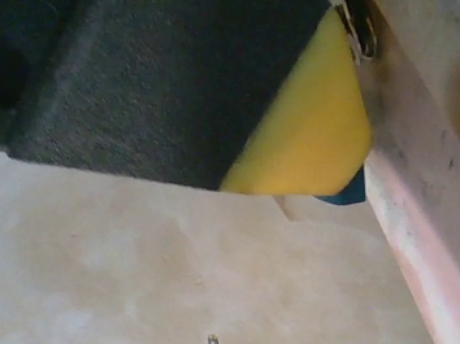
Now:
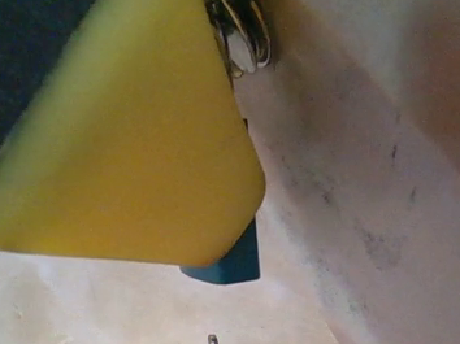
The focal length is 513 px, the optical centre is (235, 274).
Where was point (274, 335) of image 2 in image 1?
[369, 278]
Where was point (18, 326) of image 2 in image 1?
[165, 267]
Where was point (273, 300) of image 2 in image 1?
[368, 251]
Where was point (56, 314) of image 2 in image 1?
[194, 258]
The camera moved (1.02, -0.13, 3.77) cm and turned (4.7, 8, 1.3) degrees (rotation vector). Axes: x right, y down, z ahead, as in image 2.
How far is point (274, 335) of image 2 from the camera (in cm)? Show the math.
Match in image 1: (369, 278)
Lens distortion: small
Without the rotation = (369, 278) rotated by (-4.7, -8, -1.3) degrees = (296, 317)
Shift in x = 296 - 274 = 22 px
Pixels from centre = 296 - 235 = 61 px
Depth = (focal length · move right - pixels from centre · move ahead) / shift = (513 · 1.02 - 61 · 3.77) / 22 = (523.26 - 229.97) / 22 = 293.29 / 22 = 13.3 cm
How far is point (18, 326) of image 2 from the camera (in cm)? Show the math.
Match in image 1: (165, 267)
Lens distortion: small
Without the rotation = (165, 267) rotated by (-4.7, -8, -1.3) degrees = (90, 312)
Shift in x = 90 - 18 = 72 px
Pixels from centre = 90 - 235 = -145 px
Depth = (focal length · move right - pixels from centre · move ahead) / shift = (513 · 1.02 - (-145) · 3.77) / 72 = (523.26 - (-546.65)) / 72 = 1069.91 / 72 = 14.9 cm
